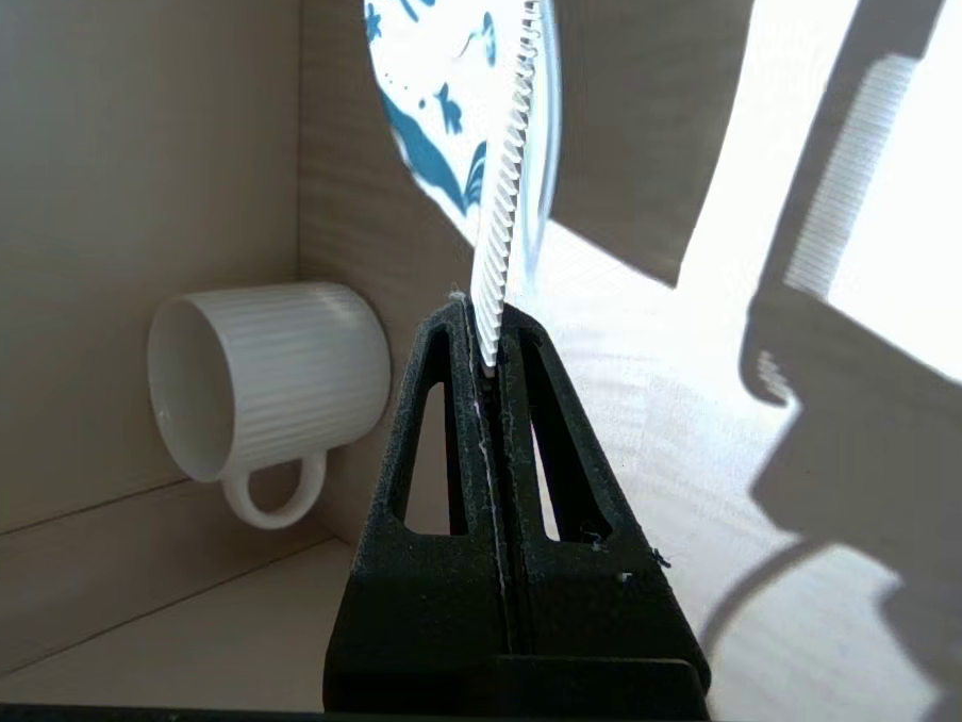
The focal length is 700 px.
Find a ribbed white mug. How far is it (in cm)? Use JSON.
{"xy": [268, 380], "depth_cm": 31.4}
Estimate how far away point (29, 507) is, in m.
0.336
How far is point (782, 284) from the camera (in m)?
0.230
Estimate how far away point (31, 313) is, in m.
0.321
